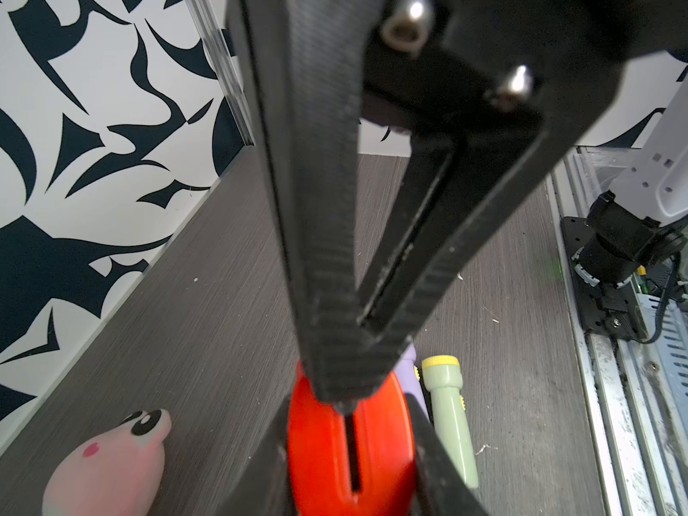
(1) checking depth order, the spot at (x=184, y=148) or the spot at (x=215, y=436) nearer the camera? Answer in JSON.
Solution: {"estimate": "spot at (x=215, y=436)"}
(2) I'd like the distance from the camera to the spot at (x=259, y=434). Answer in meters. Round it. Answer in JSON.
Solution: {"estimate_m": 0.37}
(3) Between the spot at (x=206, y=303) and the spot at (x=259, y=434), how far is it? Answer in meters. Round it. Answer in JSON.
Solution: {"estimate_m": 0.23}
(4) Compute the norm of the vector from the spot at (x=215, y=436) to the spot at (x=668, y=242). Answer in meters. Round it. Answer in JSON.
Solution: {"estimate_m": 0.57}
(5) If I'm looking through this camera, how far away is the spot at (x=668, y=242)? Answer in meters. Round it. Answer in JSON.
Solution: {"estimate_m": 0.31}
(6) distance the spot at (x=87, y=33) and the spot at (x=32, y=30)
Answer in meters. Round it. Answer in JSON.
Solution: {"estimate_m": 0.08}
